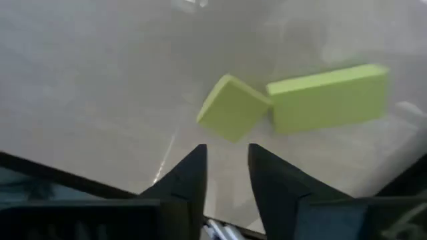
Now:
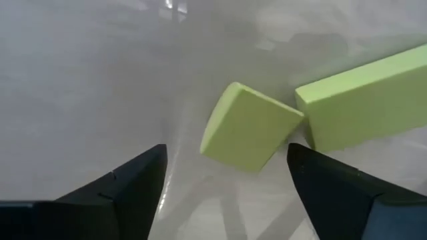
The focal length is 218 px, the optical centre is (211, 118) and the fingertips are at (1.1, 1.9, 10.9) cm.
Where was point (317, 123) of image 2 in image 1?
[279, 111]
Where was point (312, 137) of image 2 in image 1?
[274, 121]
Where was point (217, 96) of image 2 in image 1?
[215, 81]
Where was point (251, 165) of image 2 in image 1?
[232, 137]
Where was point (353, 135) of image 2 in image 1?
[306, 123]
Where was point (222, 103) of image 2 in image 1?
[215, 89]
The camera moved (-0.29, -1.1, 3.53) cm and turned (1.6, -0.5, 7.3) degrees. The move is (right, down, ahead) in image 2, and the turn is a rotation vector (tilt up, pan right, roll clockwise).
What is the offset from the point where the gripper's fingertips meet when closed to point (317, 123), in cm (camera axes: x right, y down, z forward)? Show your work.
Same point in image 1: (279, 111)
Lens distortion: small
With the camera's turn undone = (279, 111) rotated by (-1.6, 0.5, -7.3) degrees = (280, 108)
Shift in x = 280 − 317 = -37 px
Pixels from centre = 280 − 211 = 69 px
Depth = (focal length × move right − pixels from centre × move ahead) ÷ shift = (218 × (-0.29) − 69 × 3.53) ÷ (-37) = (-63.22 − 243.57) ÷ (-37) = -306.79 ÷ (-37) = 8.3 cm
Right of the camera = (x − centre x) × depth ÷ focal length = (317 − 211) × 8.3 ÷ 218 = 4.0 cm
Down from the camera = (y − centre y) × depth ÷ focal length = (123 − 118) × 8.3 ÷ 218 = 0.2 cm
Offset = (right, down, depth) − fingertips = (4.0, 0.2, 8.3) − (1.1, 1.9, 10.9) = (2.9, -1.7, -2.6) cm
Would closing now pinch that exact spot? no
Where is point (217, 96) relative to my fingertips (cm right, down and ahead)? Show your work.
Same point in image 1: (215, 81)
Lens distortion: small
With the camera's turn undone = (215, 81) rotated by (-1.6, 0.5, -7.3) degrees = (213, 87)
Shift in y = 87 − 96 = -9 px, too small to triangulate
Estimated depth ≈ 10.2 cm
Right of the camera = (x − centre x) × depth ÷ focal length = (217 − 211) × 10.2 ÷ 218 = 0.3 cm
Down from the camera = (y − centre y) × depth ÷ focal length = (96 − 118) × 10.2 ÷ 218 = -1.0 cm
Offset = (right, down, depth) − fingertips = (0.3, -1.0, 10.2) − (1.1, 1.9, 10.9) = (-0.8, -2.9, -0.7) cm
Would closing now pinch that exact spot? no
